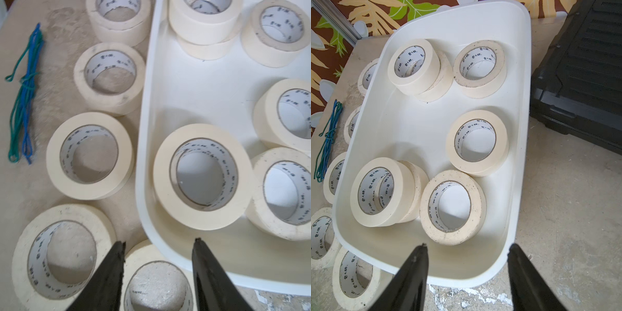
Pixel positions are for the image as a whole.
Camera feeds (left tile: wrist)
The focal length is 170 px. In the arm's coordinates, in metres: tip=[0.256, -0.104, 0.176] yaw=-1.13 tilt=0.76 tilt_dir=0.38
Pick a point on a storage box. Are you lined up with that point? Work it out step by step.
Storage box: pixel (210, 88)
Spot straight below the gripper: (156, 232)
Error right in the picture ≈ 0.098 m
Error up in the picture ≈ 0.215 m
Picture right, in the arm's axes = (cos(yaw), sin(yaw)) = (cos(-1.13), sin(-1.13)) = (0.427, -0.904)
Picture up, in the arm's axes = (-sin(yaw), cos(yaw)) = (0.904, 0.427)
Move = error right × picture right + error up × picture up = 0.098 × (0.427, -0.904) + 0.215 × (0.904, 0.427) = (0.236, 0.003) m
New position = tip + move = (0.256, -0.104) + (0.236, 0.003) = (0.492, -0.101) m
Distance to move = √(0.236² + 0.003²) = 0.236 m
Lined up (within 0.02 m)? 0.236 ≥ 0.02, so no
